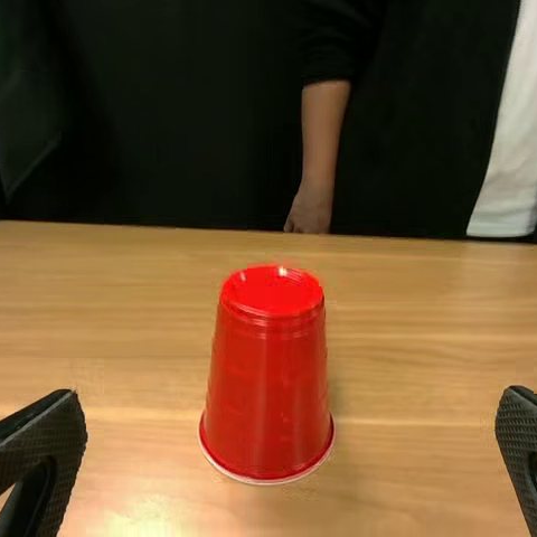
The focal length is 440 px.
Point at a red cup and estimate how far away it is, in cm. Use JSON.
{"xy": [266, 430], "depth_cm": 25.8}
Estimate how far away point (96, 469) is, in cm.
27.0
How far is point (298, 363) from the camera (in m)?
0.248
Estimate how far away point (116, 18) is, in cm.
62.6
